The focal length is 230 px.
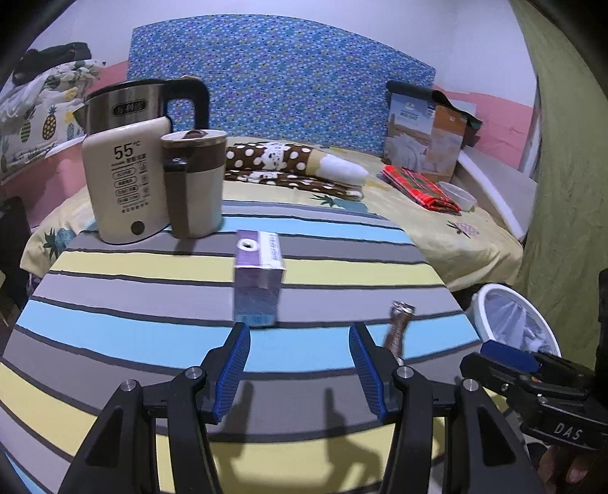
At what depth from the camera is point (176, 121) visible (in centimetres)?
99.8

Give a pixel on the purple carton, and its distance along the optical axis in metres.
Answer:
[258, 283], 0.169 metres

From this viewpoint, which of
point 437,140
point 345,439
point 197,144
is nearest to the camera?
point 345,439

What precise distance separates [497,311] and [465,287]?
17.54 inches

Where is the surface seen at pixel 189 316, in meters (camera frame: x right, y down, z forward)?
(-0.103, 0.046, 0.196)

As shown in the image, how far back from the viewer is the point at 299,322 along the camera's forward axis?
215 millimetres

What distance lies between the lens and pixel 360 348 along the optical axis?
0.321 ft

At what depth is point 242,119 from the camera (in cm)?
110.0

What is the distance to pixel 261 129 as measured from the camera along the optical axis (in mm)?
1162

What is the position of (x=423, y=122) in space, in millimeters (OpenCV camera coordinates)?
(635, -749, 928)

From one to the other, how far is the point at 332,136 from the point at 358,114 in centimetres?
22.6

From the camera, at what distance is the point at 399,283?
0.933ft

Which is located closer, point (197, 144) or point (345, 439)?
point (345, 439)

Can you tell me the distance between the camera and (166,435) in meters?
0.110

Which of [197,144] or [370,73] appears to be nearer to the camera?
[197,144]

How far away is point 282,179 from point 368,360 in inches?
26.54

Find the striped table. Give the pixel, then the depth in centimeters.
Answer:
[114, 304], 18.1 centimeters

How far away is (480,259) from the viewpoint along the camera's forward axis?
656mm

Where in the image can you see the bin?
[513, 323]

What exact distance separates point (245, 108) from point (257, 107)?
6.8 centimetres
